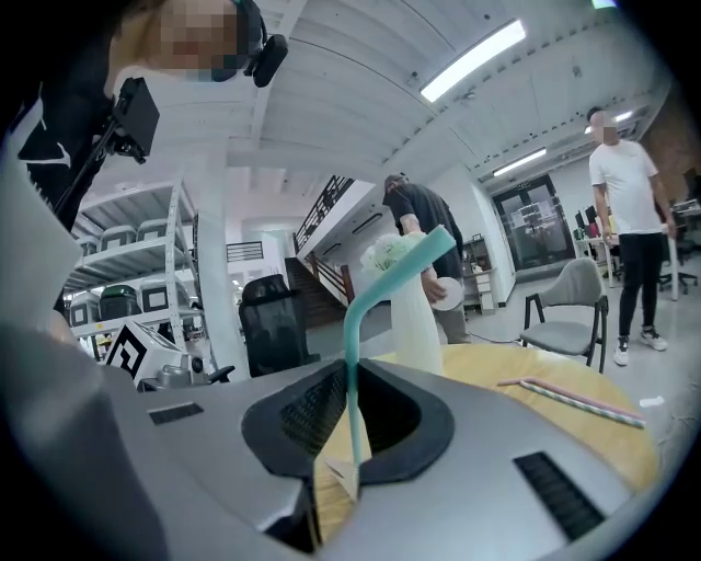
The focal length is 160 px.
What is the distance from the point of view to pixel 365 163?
2380mm

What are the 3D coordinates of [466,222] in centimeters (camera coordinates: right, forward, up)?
(215.8, 271.2, 105.9)

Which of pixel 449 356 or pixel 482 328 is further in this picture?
pixel 482 328

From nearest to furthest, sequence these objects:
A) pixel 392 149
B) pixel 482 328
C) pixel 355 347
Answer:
pixel 355 347
pixel 482 328
pixel 392 149

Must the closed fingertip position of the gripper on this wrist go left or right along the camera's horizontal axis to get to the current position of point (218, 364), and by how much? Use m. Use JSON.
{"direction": "left", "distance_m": 1.085}

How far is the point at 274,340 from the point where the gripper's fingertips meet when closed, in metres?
1.083

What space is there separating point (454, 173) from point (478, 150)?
68.4 centimetres

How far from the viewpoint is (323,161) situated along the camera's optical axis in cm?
199.3

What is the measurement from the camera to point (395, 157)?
232.3cm

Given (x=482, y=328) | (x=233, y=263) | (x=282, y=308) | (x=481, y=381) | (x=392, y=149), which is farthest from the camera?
(x=233, y=263)

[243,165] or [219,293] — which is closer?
[219,293]

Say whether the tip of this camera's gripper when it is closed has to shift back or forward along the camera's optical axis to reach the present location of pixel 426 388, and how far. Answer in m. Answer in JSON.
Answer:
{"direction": "back", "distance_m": 0.037}

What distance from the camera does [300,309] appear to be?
40.70 inches

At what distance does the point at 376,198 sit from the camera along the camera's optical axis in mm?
3714

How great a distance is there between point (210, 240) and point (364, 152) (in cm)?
241.9

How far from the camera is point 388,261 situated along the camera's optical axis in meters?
0.302

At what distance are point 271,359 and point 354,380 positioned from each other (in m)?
1.126

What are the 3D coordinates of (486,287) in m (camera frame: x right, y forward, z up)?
(2.163, 2.243, -0.150)

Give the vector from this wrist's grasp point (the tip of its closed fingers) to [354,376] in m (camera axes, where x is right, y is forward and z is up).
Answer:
(0.008, -0.006, -0.013)

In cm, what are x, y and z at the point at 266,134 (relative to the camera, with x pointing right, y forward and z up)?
(-106.0, 150.3, 177.1)

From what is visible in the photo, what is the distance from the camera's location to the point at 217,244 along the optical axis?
1202 millimetres

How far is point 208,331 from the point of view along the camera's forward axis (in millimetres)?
1044

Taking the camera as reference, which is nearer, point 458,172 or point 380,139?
point 380,139

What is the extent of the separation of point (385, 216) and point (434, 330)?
4.245 metres

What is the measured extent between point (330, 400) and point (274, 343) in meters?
1.099

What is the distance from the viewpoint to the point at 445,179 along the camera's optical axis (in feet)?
9.413

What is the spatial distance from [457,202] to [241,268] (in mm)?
6988
